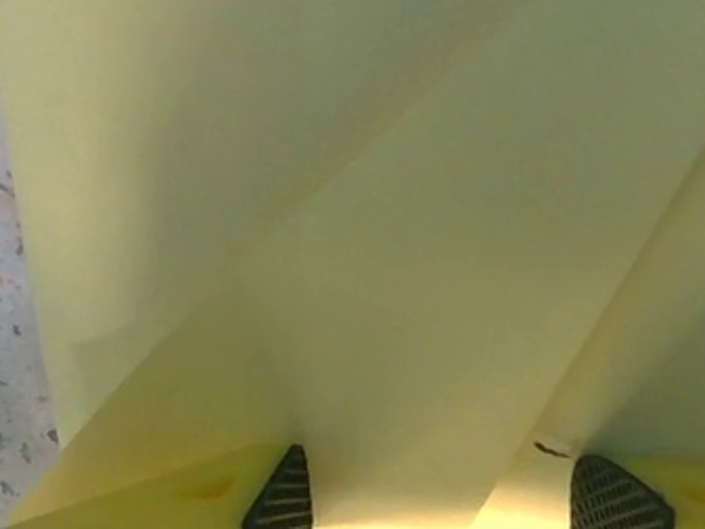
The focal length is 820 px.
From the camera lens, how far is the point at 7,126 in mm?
97

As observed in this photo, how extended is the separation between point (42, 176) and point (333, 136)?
3.7 cm

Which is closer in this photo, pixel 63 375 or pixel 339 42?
pixel 339 42

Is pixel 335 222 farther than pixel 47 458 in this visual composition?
No

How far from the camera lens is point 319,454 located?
0.315ft

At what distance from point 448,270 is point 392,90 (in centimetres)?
1.9

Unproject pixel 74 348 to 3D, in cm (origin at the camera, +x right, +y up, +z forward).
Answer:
(-3.4, -1.0, 10.6)

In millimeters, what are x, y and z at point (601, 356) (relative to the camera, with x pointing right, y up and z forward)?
(25, -9, 82)

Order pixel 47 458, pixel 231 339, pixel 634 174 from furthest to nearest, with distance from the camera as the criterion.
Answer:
pixel 47 458 → pixel 231 339 → pixel 634 174

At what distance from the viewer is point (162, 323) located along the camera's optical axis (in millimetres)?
99

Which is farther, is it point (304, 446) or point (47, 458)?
point (47, 458)

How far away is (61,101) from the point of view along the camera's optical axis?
9.2 centimetres

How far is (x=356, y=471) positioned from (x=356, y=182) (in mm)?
34

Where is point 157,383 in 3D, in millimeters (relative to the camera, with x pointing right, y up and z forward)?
(-23, -14, 102)

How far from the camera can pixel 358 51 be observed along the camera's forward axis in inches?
3.06

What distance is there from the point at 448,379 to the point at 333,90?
3.2cm

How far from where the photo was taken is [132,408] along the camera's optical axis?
105 mm

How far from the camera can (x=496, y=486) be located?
9.3cm

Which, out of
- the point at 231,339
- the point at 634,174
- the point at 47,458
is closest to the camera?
the point at 634,174

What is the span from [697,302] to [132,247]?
0.062 meters

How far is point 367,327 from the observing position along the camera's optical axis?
0.088m

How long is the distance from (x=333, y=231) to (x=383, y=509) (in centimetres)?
3.5

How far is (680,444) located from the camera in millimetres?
82
